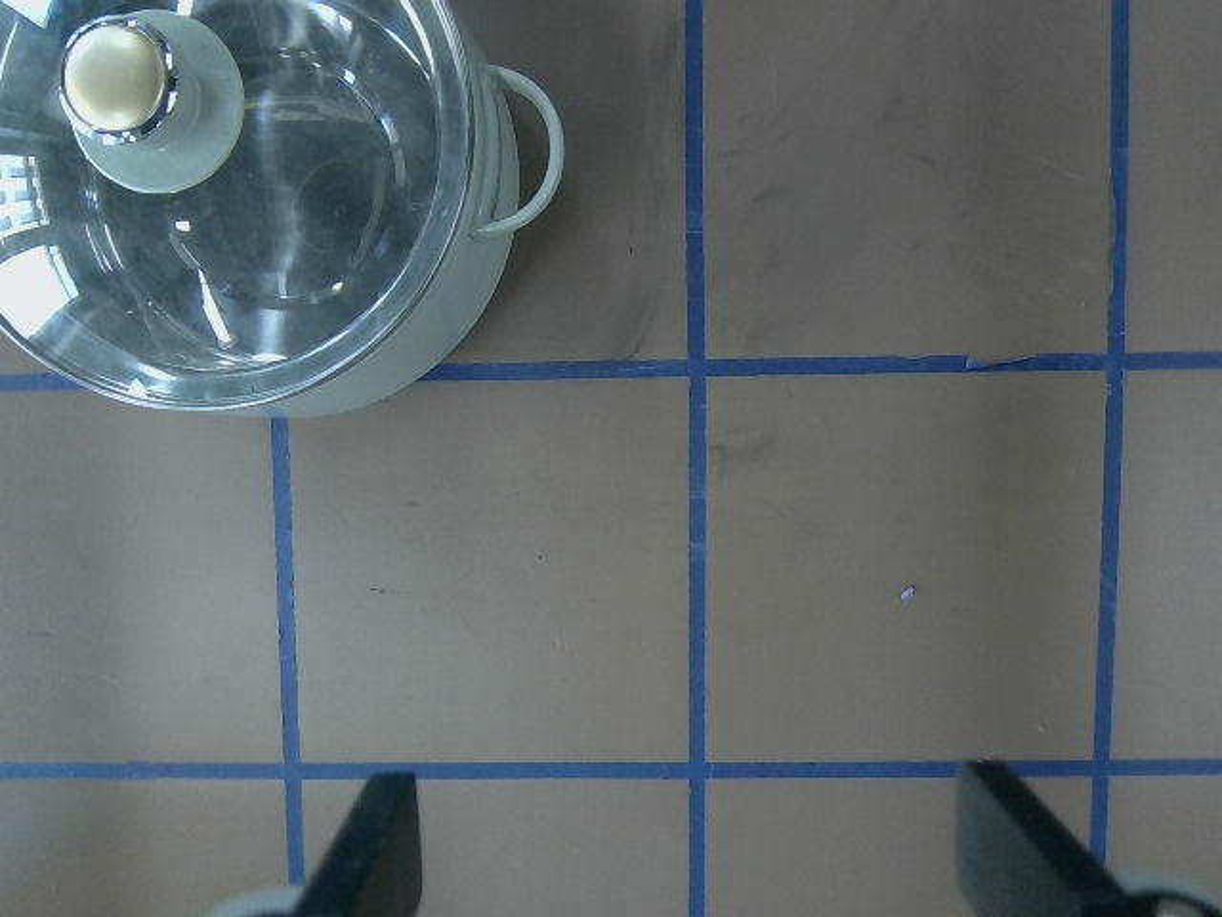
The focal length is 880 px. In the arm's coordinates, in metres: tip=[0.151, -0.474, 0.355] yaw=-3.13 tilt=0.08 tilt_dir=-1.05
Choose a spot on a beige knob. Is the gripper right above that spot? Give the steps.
Beige knob: at (117, 77)
Going straight down, the gripper lands at: (661, 542)
Offset right in the picture ≈ -0.192 m
Offset up in the picture ≈ 0.191 m
Picture right, in the arm's axes = (cos(yaw), sin(yaw)) = (cos(-3.13), sin(-3.13)) = (-1.000, -0.012)
Picture up, in the arm's axes = (-sin(yaw), cos(yaw)) = (0.012, -1.000)
Move = offset right · picture right + offset up · picture up = -0.192 · (-1.000, -0.012) + 0.191 · (0.012, -1.000) = (0.194, -0.189) m
Goal = tip + move = (0.151, -0.474) + (0.194, -0.189) = (0.345, -0.663) m
Length of the move = √(0.194² + (-0.189)²) = 0.271 m
Lined up (within 0.02 m)? 0.271 ≥ 0.02, so no
